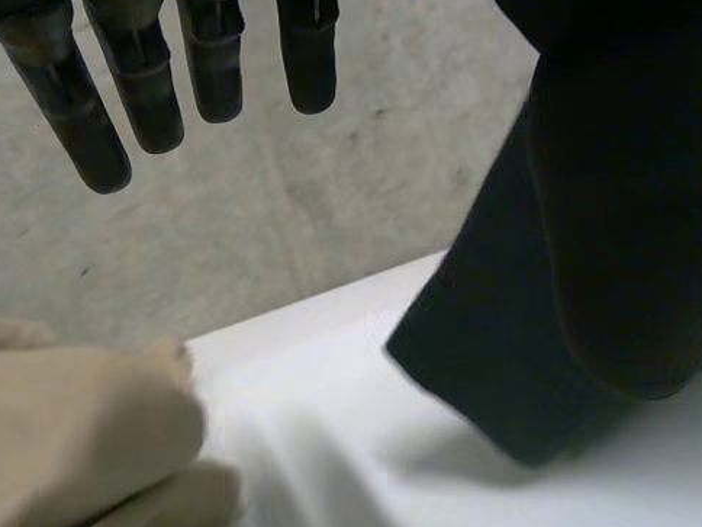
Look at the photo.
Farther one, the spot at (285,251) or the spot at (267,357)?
the spot at (285,251)
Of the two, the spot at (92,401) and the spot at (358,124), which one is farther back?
the spot at (358,124)
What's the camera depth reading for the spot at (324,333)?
449 mm
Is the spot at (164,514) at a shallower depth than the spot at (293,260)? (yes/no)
yes
